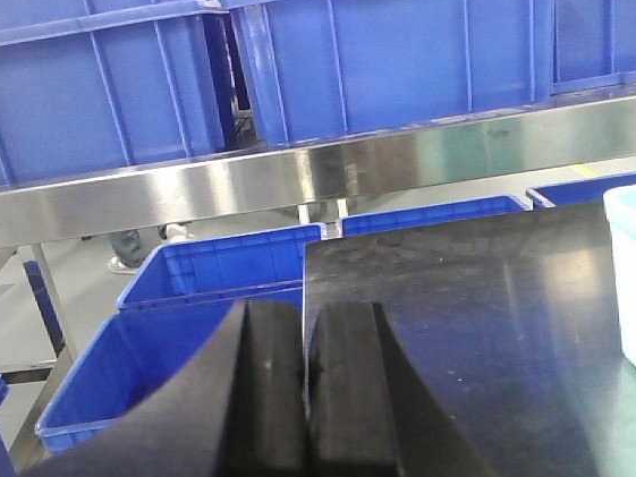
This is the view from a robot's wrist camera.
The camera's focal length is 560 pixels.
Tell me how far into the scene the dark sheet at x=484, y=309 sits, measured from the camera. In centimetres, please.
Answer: 43.6
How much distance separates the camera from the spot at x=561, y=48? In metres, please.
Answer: 0.692
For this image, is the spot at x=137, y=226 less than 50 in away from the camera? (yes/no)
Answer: Yes.
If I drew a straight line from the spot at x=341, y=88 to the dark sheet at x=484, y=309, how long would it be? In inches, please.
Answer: 11.2
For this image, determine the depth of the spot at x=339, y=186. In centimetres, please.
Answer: 57.5
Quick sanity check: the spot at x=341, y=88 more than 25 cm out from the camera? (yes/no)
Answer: Yes.
